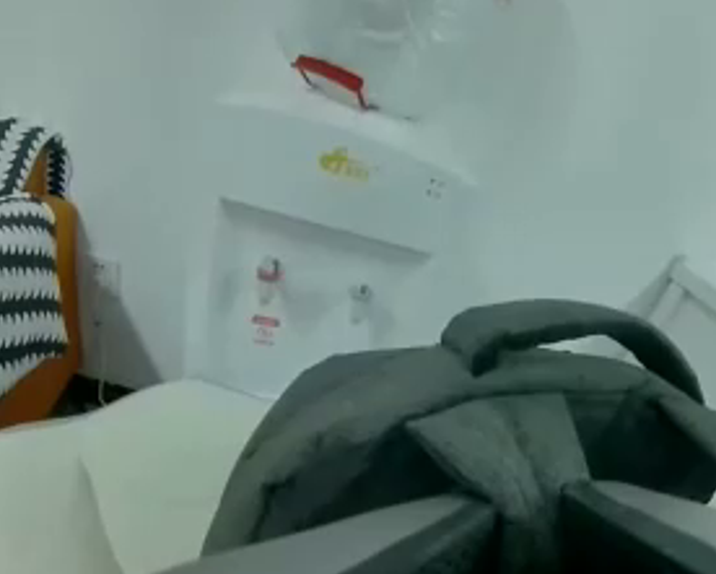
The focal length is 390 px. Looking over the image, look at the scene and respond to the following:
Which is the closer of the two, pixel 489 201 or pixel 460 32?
pixel 460 32

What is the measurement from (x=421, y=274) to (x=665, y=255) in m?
0.781

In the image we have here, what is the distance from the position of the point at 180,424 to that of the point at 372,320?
0.263 meters

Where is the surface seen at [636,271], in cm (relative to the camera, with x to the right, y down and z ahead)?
(70.0, -4.1, 82.8)

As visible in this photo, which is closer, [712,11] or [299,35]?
[299,35]

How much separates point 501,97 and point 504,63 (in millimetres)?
64

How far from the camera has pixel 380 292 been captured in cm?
51.5

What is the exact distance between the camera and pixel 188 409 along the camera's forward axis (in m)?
0.477

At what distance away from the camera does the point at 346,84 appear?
439 millimetres

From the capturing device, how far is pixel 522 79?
0.640 m

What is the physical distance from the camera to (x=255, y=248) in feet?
1.539

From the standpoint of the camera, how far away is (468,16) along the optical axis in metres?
0.396

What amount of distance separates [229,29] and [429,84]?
0.393 metres

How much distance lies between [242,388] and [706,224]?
1.144m

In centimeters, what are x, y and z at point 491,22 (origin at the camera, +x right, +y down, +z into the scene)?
(14.1, -33.9, 42.3)

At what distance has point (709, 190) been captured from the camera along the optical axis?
28.29 inches

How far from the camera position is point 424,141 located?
1.535ft

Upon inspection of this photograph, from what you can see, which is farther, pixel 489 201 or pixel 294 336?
pixel 489 201

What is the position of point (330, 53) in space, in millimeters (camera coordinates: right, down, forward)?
(-47, -262, 432)

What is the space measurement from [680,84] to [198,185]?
0.939 metres

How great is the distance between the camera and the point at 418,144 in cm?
45.4

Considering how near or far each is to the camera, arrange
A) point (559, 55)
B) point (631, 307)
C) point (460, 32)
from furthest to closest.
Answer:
point (631, 307), point (559, 55), point (460, 32)

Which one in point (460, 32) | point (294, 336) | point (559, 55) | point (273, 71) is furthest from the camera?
point (559, 55)
